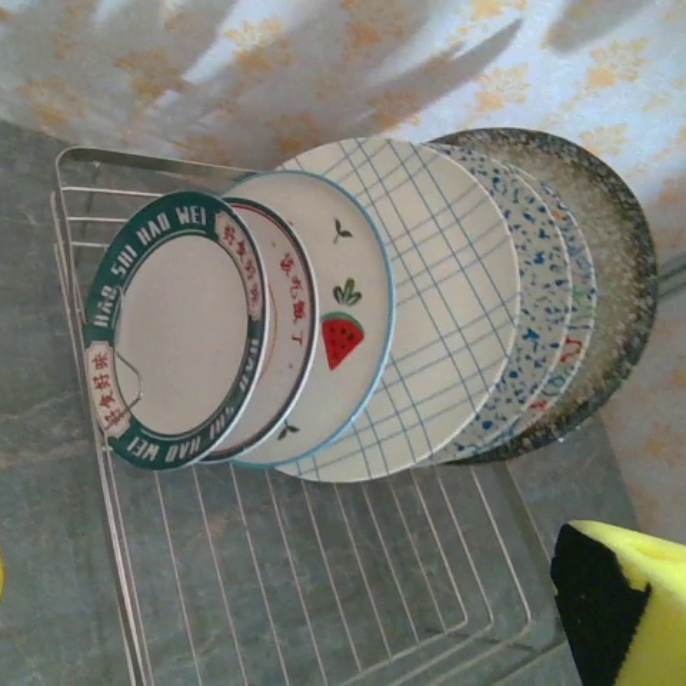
From the camera's view, the plaid plate located at (452, 300) is located, with respect to the hand, on the right.
from the camera's view, the watermelon plate located at (348, 279) is, relative to the plaid plate located at (452, 300), on the left.
To align with the gripper, the dark speckled plate located at (619, 236) must be shifted in the image frame to the left.
Horizontal move in the image needed to bring the green-rimmed plate located at (180, 329) to the plaid plate located at (452, 300): right.
